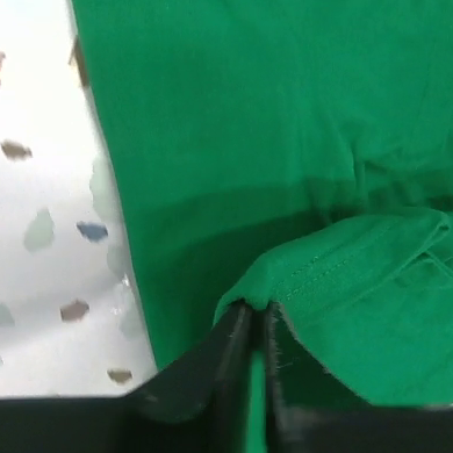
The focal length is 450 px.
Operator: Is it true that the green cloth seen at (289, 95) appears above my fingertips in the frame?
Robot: yes
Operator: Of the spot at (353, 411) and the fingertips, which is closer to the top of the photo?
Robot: the fingertips
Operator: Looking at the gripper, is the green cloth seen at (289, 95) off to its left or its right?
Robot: right
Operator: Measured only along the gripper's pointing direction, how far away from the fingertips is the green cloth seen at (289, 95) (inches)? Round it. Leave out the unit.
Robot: 4
